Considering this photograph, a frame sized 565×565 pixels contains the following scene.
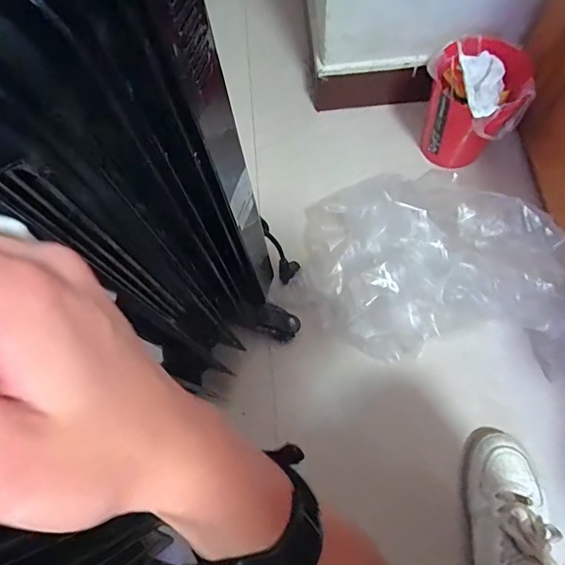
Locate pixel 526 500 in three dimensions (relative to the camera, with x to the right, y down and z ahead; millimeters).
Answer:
(325, 290, 589)

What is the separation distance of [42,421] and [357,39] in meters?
0.867

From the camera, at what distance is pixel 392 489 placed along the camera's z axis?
2.366 feet

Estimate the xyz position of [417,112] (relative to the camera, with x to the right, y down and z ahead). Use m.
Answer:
(0.251, -0.317, 0.827)

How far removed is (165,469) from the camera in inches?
6.14

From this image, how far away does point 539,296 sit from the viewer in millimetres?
620

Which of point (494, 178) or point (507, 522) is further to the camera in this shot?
point (494, 178)

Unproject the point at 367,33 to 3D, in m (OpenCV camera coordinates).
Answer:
(0.152, -0.448, 0.796)

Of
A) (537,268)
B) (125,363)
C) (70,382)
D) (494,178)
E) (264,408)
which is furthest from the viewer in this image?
(494,178)

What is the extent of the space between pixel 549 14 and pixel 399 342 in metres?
0.550

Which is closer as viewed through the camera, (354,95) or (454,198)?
(454,198)

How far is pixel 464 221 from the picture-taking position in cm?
65.5

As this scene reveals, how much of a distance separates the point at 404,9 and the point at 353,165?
0.269 m

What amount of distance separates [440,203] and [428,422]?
0.339m

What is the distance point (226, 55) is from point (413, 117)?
416mm

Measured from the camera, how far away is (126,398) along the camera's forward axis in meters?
0.147

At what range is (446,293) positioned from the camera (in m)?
0.634

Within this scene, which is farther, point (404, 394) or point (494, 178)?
point (494, 178)

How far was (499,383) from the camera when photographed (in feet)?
2.249

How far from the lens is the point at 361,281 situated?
24.71 inches

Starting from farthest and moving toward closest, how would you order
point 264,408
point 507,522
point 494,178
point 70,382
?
point 494,178 > point 264,408 > point 507,522 > point 70,382

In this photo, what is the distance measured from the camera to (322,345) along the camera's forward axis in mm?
711
